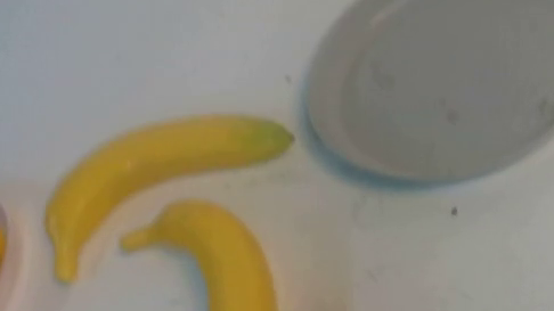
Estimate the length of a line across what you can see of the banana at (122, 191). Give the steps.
True size ≈ 15.0 cm
Edge pixels: (50, 236), (245, 117)
Size in the image = √((245 − 50)² + (236 − 117)²) = 228 px
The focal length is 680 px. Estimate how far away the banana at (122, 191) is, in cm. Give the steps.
Distance = focal length × true size ÷ size in the image = 680 × 15.0 ÷ 228 = 44.7 cm
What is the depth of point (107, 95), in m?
0.534
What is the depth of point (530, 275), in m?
0.358
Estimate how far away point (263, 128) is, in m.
0.451
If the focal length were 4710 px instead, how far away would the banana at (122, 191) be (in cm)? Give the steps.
Distance = focal length × true size ÷ size in the image = 4710 × 15.0 ÷ 228 = 309.9 cm
